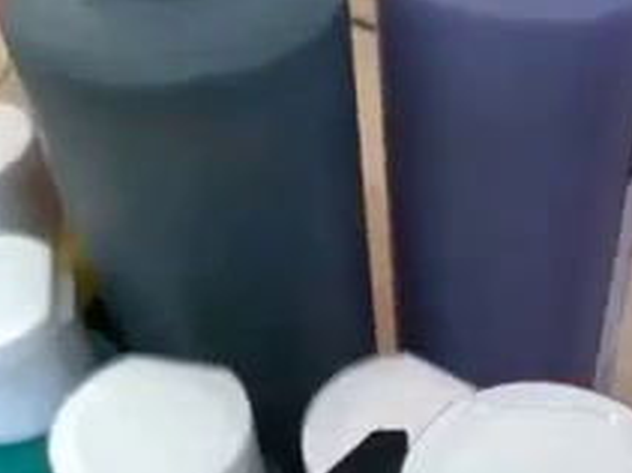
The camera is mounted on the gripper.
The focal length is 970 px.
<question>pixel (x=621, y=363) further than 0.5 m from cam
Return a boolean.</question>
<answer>False</answer>
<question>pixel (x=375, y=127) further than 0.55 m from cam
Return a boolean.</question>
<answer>False</answer>
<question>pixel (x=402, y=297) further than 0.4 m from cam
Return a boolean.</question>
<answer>False</answer>
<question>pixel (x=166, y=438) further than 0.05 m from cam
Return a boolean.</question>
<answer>True</answer>
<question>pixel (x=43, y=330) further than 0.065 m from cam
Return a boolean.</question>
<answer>True</answer>
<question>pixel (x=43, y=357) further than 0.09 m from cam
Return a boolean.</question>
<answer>True</answer>
